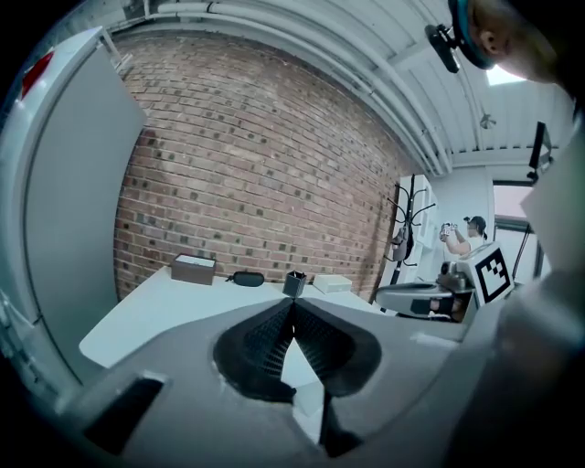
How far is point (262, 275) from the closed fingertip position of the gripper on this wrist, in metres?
0.676

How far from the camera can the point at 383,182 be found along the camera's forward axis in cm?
120.4

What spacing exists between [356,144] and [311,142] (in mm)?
466

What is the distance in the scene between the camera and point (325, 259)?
0.999 metres

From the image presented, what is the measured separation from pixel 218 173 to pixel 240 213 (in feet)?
0.810

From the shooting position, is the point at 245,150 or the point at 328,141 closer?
the point at 245,150

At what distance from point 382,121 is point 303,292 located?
75.48 inches

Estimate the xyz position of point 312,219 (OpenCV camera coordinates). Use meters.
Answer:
(0.131, -0.076, 0.909)

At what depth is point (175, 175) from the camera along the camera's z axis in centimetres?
55.7

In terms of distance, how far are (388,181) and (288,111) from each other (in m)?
1.195

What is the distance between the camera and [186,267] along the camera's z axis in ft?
1.726

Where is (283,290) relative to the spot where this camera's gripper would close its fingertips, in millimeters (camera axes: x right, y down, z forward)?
(-55, 268, 606)

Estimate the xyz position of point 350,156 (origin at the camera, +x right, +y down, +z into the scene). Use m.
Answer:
(0.469, -0.604, 0.991)

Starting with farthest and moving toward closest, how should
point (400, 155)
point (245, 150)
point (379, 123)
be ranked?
1. point (400, 155)
2. point (379, 123)
3. point (245, 150)

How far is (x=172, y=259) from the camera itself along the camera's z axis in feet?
1.951

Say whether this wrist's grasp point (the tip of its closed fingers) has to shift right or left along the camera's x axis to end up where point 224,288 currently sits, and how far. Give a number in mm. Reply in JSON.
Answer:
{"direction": "left", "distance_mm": 339}

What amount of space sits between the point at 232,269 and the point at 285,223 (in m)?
0.412

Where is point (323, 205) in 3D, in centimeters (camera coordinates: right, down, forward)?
(21.2, -18.1, 93.2)

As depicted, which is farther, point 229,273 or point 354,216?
point 354,216

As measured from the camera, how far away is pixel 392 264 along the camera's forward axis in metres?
1.179

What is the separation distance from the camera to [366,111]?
3.386 ft

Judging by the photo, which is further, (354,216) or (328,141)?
(354,216)

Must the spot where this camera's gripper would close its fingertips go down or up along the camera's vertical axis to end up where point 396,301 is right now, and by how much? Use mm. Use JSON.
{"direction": "down", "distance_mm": 39}

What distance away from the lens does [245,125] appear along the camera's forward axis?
0.659m

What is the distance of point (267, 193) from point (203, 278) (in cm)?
55.6

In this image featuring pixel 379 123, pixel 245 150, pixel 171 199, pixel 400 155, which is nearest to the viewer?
pixel 171 199

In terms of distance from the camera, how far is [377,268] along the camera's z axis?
1.315 m
